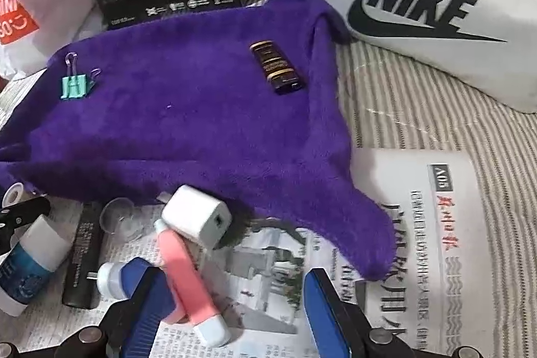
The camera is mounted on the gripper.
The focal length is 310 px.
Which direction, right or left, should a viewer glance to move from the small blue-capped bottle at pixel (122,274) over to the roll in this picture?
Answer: Left
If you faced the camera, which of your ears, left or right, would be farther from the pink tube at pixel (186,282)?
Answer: Left
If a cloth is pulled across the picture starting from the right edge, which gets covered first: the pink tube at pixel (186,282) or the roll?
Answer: The pink tube
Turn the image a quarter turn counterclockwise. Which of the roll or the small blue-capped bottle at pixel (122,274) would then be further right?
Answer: The small blue-capped bottle
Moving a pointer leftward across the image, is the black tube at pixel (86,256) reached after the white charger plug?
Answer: Yes
